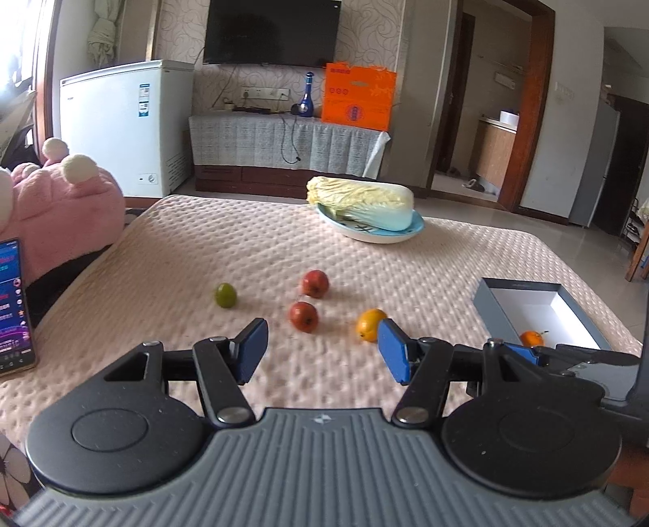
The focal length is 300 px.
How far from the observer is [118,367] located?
7.3cm

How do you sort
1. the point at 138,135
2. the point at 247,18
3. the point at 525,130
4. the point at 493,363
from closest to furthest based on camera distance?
the point at 493,363 → the point at 138,135 → the point at 247,18 → the point at 525,130

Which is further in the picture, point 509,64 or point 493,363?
point 509,64

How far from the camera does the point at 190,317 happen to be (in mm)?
309

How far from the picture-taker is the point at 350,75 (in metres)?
1.505

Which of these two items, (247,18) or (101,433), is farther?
(247,18)

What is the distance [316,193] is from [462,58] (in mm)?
3472

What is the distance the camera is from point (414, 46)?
173.9cm

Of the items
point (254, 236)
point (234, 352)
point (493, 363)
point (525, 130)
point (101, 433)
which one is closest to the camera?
point (101, 433)

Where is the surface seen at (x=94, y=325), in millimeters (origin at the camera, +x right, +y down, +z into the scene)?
(-258, 80, 262)

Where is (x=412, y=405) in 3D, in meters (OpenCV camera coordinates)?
(0.021, 0.035, 0.062)

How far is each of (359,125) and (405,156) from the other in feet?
2.032

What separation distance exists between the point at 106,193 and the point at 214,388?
1.391 ft

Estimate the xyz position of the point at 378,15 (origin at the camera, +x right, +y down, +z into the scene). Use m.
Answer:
(0.386, -1.699, 1.638)

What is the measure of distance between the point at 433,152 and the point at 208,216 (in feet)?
6.750

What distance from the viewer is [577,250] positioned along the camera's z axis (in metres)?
1.981

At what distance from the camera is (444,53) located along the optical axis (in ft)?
5.729

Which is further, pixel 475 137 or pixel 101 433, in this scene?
pixel 475 137

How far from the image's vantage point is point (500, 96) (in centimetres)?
291.1

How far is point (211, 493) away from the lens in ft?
0.121

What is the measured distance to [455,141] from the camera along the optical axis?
3241 millimetres

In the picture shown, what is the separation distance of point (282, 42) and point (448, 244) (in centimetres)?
187.3

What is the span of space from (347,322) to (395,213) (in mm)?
249
